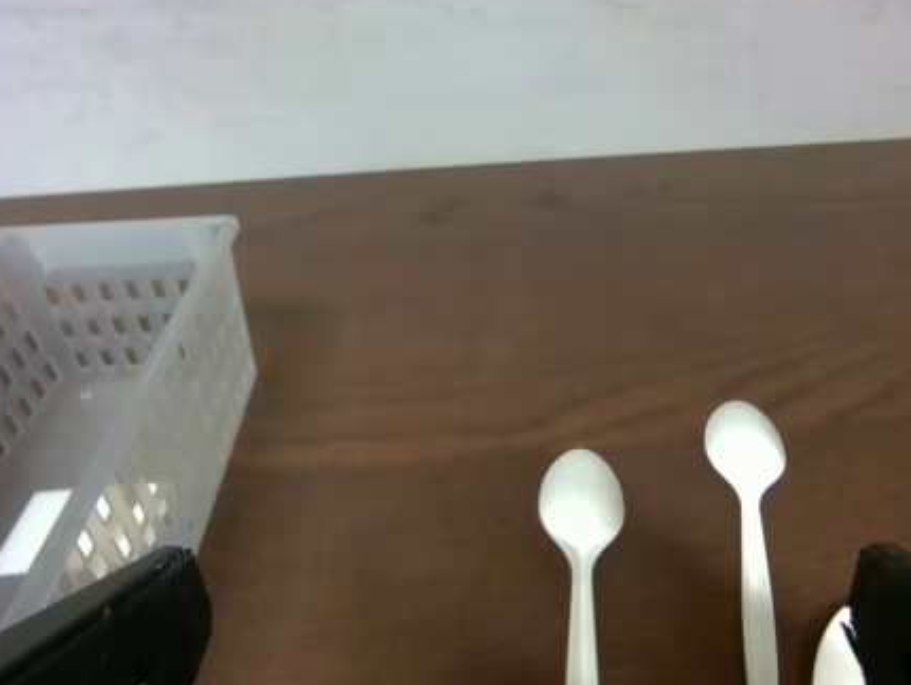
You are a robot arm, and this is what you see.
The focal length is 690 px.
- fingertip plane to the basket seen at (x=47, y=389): 24.0 centimeters
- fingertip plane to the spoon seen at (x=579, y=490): 18.4 centimeters
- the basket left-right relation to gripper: left
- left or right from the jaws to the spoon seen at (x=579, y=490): right
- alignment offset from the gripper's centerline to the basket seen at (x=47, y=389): 24.4 centimeters to the left, 9.3 centimeters down
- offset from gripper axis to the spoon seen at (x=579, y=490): 2.8 centimeters to the right, 11.3 centimeters down
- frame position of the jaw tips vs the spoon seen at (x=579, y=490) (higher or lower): lower
